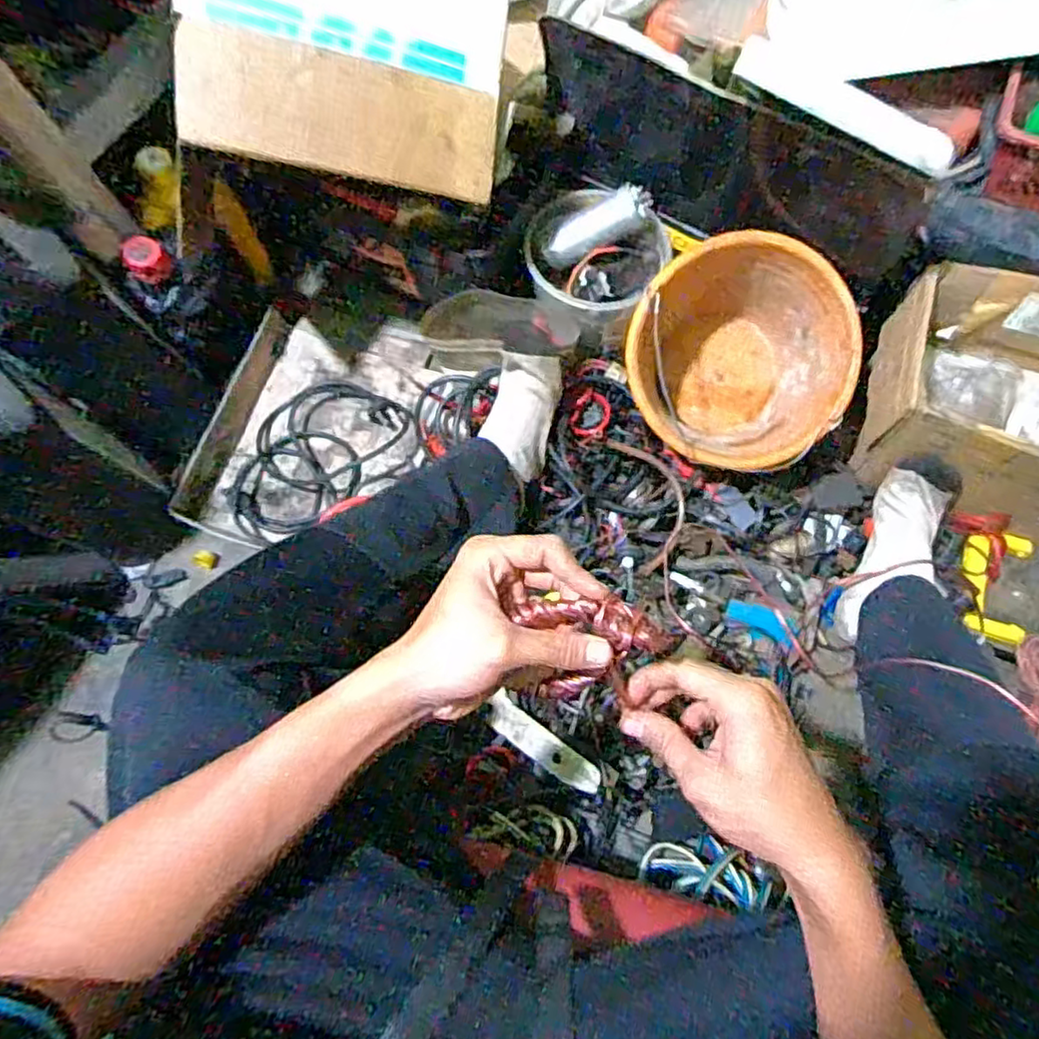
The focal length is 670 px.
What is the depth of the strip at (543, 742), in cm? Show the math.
Edges: (489, 702), (599, 793)
Real size ≈ 14.8 cm
Size in the image = √((599 - 489)² + (793 - 702)²) = 143 px
Depth = focal length · real size / size in the image = 670 · 14.8 / 143 = 69.3 cm
